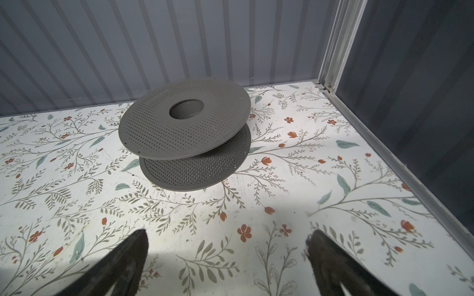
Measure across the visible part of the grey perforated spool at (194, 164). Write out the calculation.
True size ≈ 16.3 cm
Endpoints: (149, 179), (249, 148)
Size in the image = sqrt((249 - 149)^2 + (179 - 148)^2) = 105 px
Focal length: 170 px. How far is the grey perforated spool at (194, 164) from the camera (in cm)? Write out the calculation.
Distance from the camera = focal length * true size / size in the image = 170 * 16.3 / 105 = 26.4 cm
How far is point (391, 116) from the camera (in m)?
0.292
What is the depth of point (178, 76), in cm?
44.0
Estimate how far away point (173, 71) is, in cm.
43.1
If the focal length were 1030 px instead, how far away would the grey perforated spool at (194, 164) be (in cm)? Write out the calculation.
Distance from the camera = focal length * true size / size in the image = 1030 * 16.3 / 105 = 159.9 cm
